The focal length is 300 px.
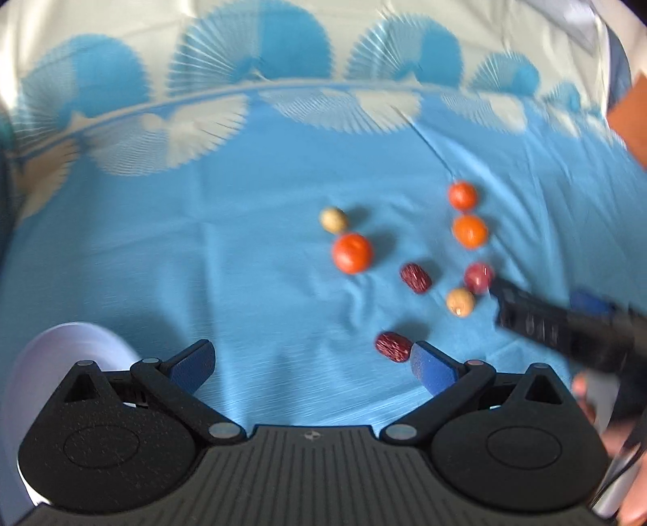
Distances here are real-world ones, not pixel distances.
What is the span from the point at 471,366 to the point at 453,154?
37.1cm

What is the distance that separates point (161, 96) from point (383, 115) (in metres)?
0.347

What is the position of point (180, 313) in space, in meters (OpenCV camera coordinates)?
(-0.117, 0.038, 0.241)

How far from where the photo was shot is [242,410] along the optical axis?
7.88 inches

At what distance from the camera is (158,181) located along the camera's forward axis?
1.058ft

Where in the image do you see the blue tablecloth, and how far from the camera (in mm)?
(227, 251), 276 mm

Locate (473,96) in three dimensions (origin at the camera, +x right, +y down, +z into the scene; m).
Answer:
(0.325, -0.355, 0.481)

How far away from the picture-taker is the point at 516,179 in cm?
35.9

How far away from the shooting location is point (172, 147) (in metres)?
0.355

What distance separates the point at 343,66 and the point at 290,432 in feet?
1.735

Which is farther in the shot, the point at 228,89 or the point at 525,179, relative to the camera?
the point at 228,89

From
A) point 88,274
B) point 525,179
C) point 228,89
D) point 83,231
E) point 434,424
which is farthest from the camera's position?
point 228,89

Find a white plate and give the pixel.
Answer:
(61, 356)

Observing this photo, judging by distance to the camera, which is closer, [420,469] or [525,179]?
[420,469]

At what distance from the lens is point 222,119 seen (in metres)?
0.385

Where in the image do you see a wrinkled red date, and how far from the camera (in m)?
(393, 346), 0.222 m

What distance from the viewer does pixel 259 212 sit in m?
0.302

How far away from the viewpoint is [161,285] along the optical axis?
9.99 inches

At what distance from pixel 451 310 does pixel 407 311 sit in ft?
0.137

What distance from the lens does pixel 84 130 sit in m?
0.334
